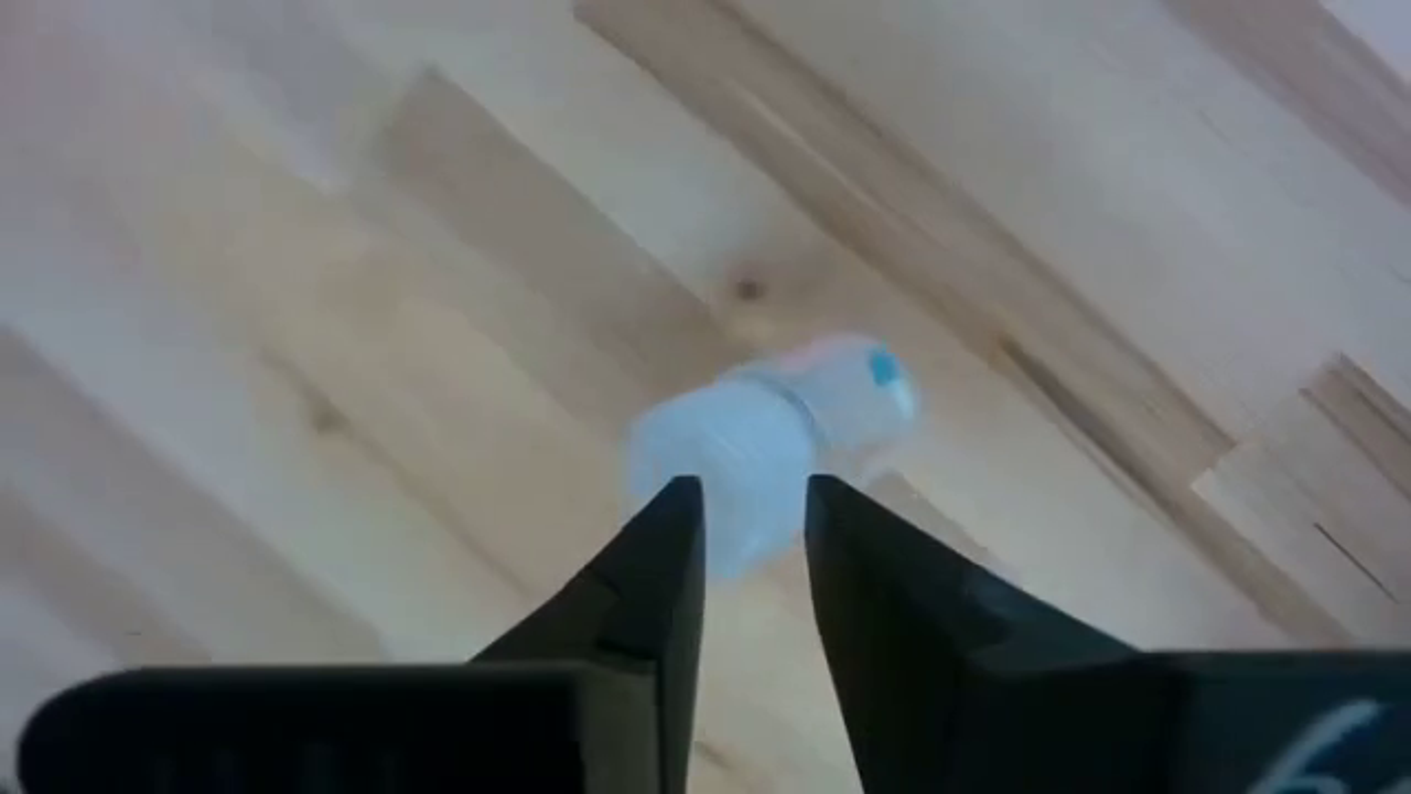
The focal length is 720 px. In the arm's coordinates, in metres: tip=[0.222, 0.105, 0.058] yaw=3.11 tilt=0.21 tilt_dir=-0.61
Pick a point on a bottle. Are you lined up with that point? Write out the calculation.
Bottle: at (805, 411)
Going straight down, the gripper lands at: (788, 427)
Offset right in the image: about 0.004 m
Offset up in the image: about 0.002 m
Image right, in the arm's axes = (cos(yaw), sin(yaw)) = (cos(3.11), sin(3.11)) = (-1.000, 0.032)
Image up, in the arm's axes = (-sin(yaw), cos(yaw)) = (-0.032, -1.000)
Move = offset right * image right + offset up * image up = 0.004 * (-1.000, 0.032) + 0.002 * (-0.032, -1.000) = (-0.004, -0.002) m
New position = tip + move = (0.222, 0.105) + (-0.004, -0.002) = (0.218, 0.103) m
Length of the move = sqrt((-0.004)^2 + (-0.002)^2) = 0.004 m
Lined up (within 0.02 m)? 0.004 < 0.02, so yes
